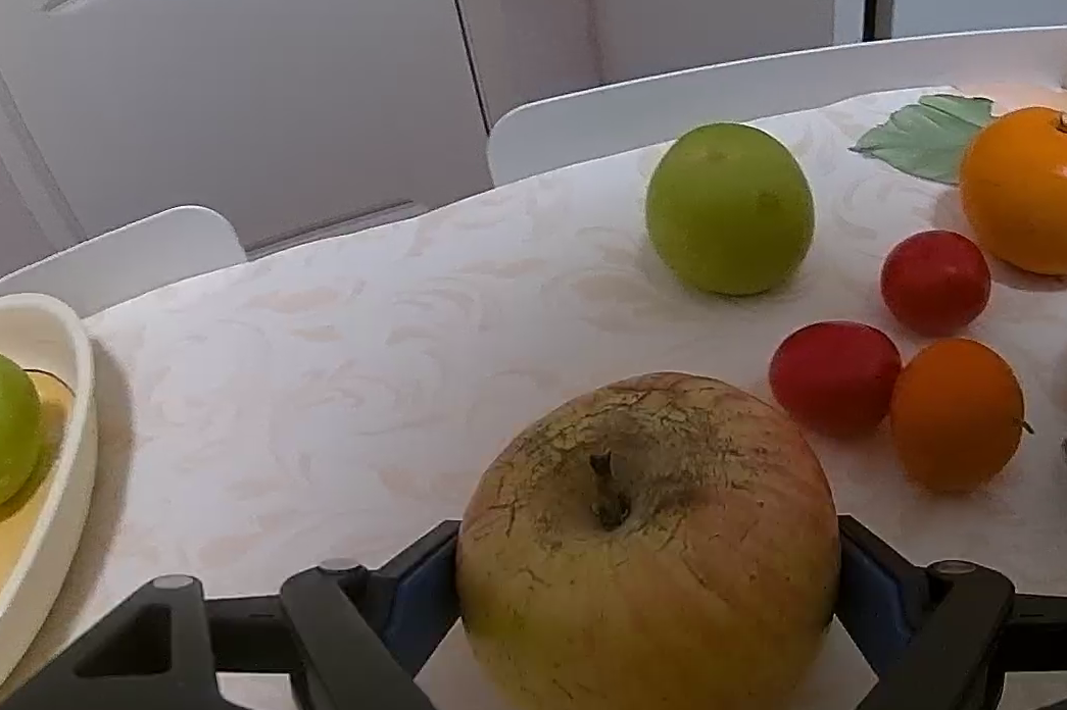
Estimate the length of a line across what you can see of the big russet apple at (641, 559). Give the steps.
True size ~ 6.4 cm
Edge pixels: (455, 559), (839, 559)
Size in pixels = 839 - 455 = 384 px
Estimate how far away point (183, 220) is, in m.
0.249
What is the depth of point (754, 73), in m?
0.274
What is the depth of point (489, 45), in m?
1.078
